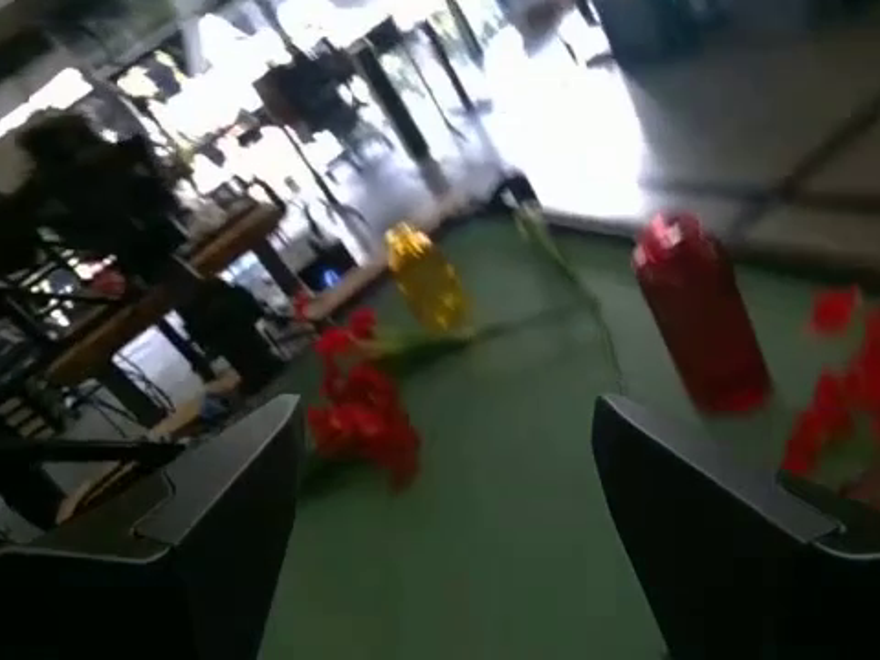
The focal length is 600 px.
1. Would sliding the red vase at (686, 275) leftward in the image start closing the horizontal gap to the red flower at (824, 319)?
No
2. A hand reaching in from which edge of the photo is more likely to knock the red flower at (824, 319), right or left?
Right
